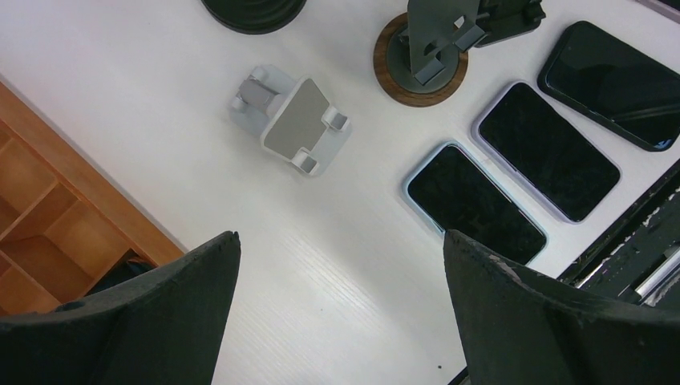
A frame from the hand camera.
the black phone near [544, 151] L-R distance from jaws: Right by 0.200 m
distance, fingertips to the phone stand near [284, 111]: 0.130 m
fingertip plane to the black phone near [544, 151]: 0.168 m
